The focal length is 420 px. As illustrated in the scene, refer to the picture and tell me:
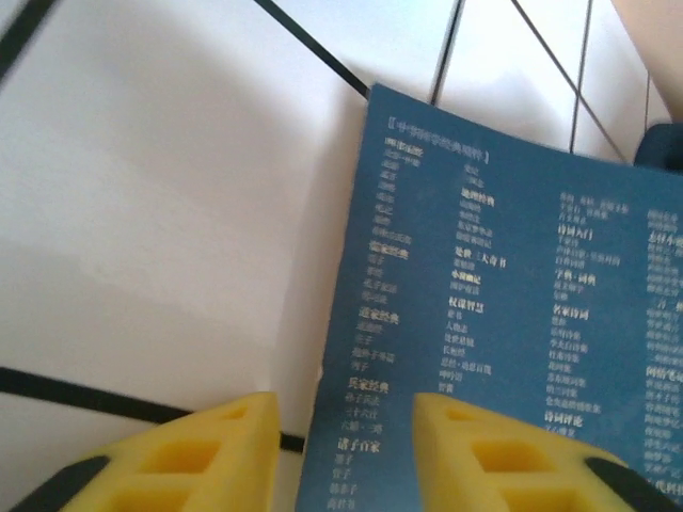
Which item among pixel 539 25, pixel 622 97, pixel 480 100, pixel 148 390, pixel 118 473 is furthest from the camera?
pixel 622 97

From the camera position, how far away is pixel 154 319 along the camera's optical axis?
85 millimetres

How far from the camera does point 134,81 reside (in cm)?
8.6

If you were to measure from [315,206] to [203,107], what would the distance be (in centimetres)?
3.6

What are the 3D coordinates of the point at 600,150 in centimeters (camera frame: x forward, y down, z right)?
(23.9, -6.2, 14.9)

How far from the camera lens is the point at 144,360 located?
8.3cm

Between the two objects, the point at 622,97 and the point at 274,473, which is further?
the point at 622,97

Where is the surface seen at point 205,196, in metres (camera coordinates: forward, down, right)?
(0.094, -0.014, -0.030)

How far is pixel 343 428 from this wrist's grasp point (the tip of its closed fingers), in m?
0.013

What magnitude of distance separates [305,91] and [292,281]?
0.168 ft

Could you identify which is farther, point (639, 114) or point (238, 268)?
point (639, 114)

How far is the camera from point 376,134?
121 mm

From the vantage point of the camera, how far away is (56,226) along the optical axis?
0.076 metres

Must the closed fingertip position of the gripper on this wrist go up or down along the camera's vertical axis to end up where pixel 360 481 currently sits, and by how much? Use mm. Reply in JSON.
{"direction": "down", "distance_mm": 21}

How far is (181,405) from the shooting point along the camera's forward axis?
0.285ft

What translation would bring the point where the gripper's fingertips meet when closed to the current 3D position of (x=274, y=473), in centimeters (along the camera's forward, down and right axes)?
(0.4, 1.6, -1.6)

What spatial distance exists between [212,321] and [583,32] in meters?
0.263

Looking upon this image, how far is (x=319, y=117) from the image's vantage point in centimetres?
11.5

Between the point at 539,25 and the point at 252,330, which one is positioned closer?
the point at 252,330

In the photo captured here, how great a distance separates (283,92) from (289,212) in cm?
3.1

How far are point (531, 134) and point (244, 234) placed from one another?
5.94 inches

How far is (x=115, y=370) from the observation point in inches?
3.14

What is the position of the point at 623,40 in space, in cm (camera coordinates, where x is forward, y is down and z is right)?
(28.3, -14.8, 19.2)

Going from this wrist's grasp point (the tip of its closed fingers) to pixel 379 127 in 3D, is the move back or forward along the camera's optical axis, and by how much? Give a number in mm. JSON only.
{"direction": "forward", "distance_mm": 29}

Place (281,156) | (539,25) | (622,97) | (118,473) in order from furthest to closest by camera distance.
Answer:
(622,97), (539,25), (281,156), (118,473)

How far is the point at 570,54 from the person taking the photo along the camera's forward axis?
224mm

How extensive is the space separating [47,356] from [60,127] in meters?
0.042
